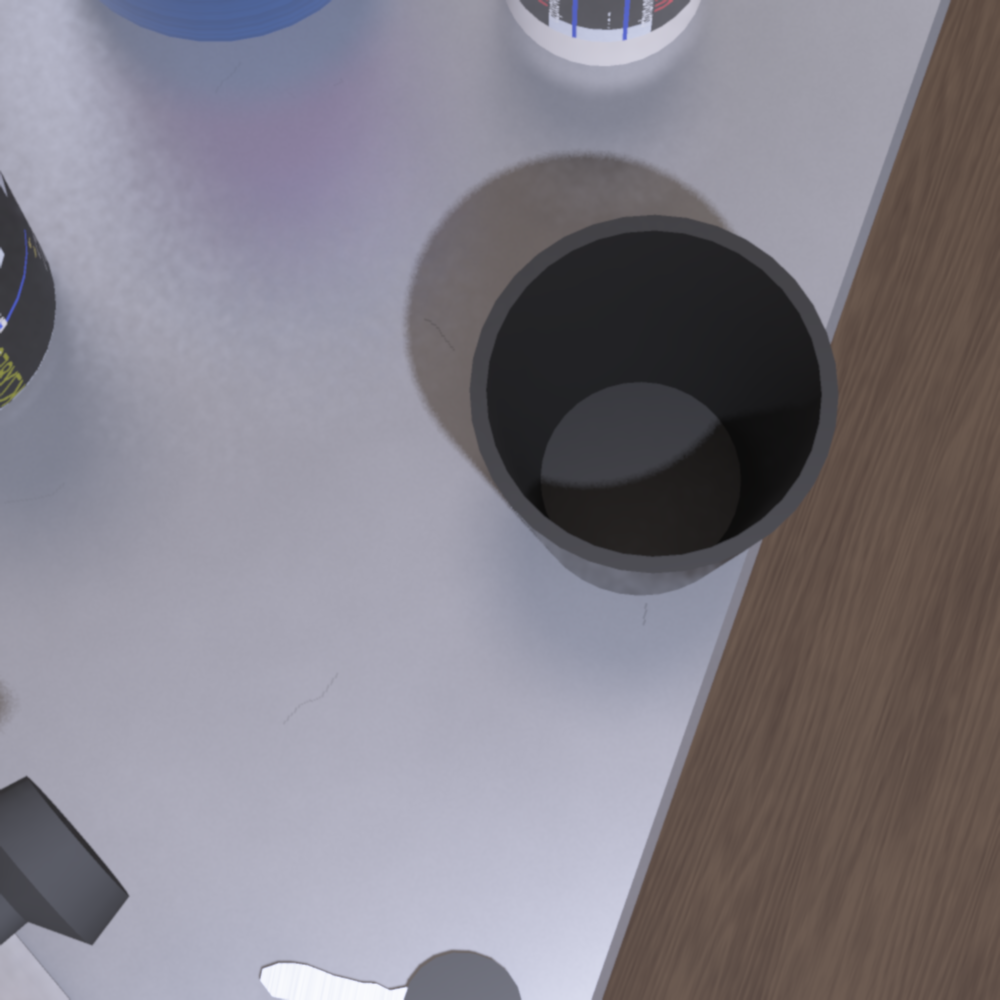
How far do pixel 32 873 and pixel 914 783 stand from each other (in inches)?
35.79

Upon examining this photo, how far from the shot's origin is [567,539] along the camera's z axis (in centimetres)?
57.8

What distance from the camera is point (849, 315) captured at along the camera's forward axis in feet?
4.56

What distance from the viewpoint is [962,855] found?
1.34 meters

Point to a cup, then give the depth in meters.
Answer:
[653,399], 0.661 meters

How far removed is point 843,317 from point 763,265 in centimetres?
80.8

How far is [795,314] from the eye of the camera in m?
0.59

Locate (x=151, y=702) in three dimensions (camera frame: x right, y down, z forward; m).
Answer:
(-0.070, 0.041, 0.653)

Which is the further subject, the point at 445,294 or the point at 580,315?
the point at 445,294

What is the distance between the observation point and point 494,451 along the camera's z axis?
0.58m

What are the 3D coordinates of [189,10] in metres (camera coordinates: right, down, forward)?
(-0.064, -0.100, 0.664)

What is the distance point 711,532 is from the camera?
655 mm

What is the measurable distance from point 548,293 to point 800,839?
774 mm

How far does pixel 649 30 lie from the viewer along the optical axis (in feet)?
2.18

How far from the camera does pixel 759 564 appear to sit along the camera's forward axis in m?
1.37

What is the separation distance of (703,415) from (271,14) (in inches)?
4.83

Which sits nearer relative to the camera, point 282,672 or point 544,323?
point 544,323
